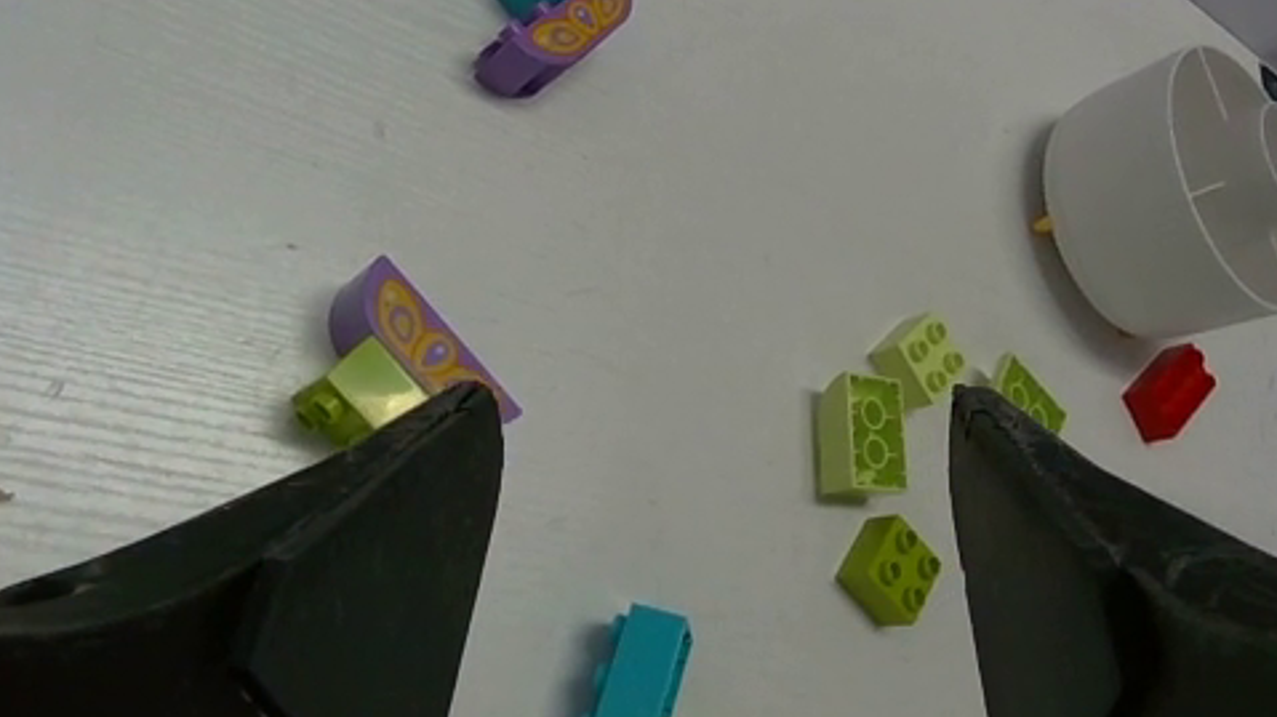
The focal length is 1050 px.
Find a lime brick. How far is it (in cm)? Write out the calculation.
Location: (889, 571)
Edge pixels: (858, 537), (923, 607)
Apparent span = sqrt((923 - 858)^2 + (607 - 537)^2) = 96 px
Actual span ≈ 3.8 cm
Distance = focal length * actual span / apparent span = 1050 * 3.8 / 96 = 41.6 cm
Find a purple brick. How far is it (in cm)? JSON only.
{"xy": [531, 51], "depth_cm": 36.1}
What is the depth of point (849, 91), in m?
0.510
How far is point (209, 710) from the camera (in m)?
0.072
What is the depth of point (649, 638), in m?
0.331
